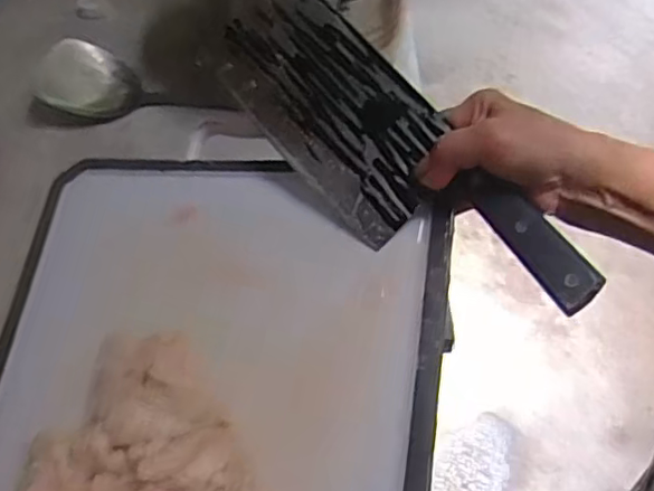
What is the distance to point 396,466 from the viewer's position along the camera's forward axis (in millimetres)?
384

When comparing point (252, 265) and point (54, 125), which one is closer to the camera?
point (252, 265)

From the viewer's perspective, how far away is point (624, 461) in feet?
4.27

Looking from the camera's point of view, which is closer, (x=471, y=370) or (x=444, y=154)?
(x=444, y=154)

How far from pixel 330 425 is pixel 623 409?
1.12 metres

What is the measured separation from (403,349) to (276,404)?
8.2cm

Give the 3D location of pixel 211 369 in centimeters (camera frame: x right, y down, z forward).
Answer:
(-7.0, 7.6, 43.2)

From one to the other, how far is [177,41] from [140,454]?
51.4 cm

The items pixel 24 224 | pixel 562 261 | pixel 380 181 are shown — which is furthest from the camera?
pixel 24 224

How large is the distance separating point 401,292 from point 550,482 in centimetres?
100.2

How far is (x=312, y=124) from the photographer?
0.46 metres

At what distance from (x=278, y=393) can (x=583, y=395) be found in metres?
1.07

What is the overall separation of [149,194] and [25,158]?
0.24 meters

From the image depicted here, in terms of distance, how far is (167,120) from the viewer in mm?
692

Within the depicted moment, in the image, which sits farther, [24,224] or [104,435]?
[24,224]

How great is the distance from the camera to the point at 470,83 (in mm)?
1979

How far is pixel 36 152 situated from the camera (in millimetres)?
671

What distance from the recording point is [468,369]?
1.31 m

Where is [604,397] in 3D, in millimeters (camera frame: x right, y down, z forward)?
(551, 302, 1327)

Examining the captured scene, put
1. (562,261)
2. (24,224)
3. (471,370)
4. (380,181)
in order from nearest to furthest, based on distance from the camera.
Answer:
(562,261)
(380,181)
(24,224)
(471,370)

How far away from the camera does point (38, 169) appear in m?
0.67

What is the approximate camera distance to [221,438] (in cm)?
41.1

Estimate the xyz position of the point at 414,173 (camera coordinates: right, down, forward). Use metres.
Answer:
(0.055, -0.045, 0.426)
